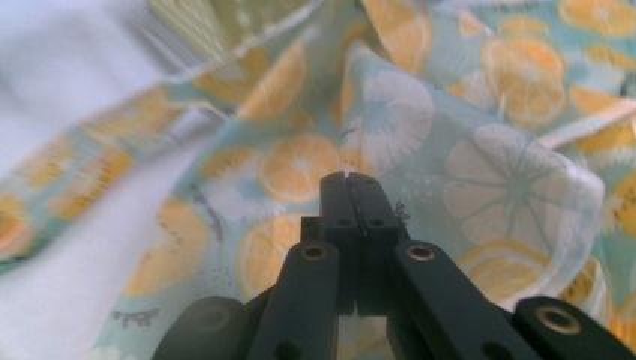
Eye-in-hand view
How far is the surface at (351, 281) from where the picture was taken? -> 0.079 m
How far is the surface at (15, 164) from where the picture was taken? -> 0.207 m
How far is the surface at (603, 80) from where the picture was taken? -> 0.195 m
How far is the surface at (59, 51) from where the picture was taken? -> 0.278 m
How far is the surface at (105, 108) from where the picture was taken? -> 0.230 m
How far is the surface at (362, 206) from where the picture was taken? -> 0.088 m
